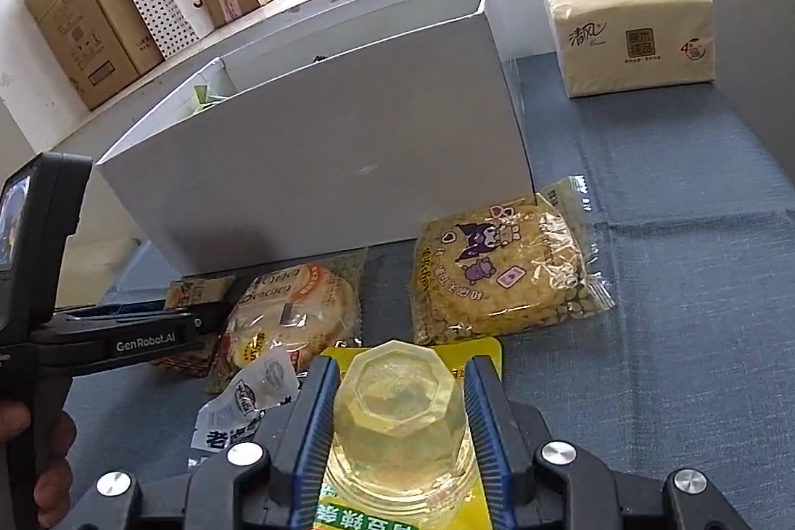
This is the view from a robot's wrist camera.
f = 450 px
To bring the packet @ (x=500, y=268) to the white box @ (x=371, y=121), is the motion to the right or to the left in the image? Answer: left
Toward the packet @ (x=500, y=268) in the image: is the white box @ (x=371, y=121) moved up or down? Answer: down
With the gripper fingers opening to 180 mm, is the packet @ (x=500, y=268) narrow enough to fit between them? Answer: yep
